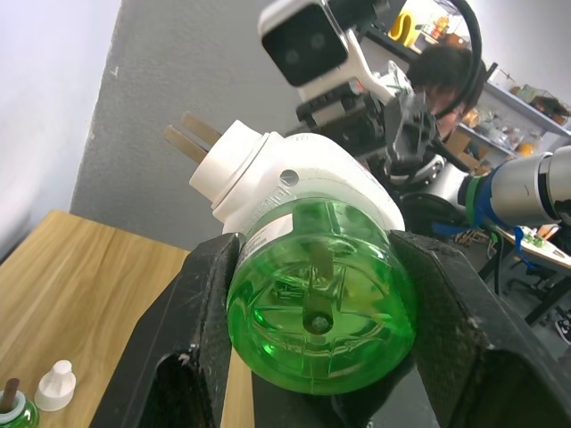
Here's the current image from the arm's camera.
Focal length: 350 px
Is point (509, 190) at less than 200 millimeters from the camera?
no
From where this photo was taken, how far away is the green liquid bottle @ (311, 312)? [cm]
8.1 centimeters
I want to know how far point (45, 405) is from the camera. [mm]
264 millimeters
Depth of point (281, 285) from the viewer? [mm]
79 millimeters
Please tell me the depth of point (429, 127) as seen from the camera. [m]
0.268 meters
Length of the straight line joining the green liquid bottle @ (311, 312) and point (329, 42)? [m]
0.160 meters
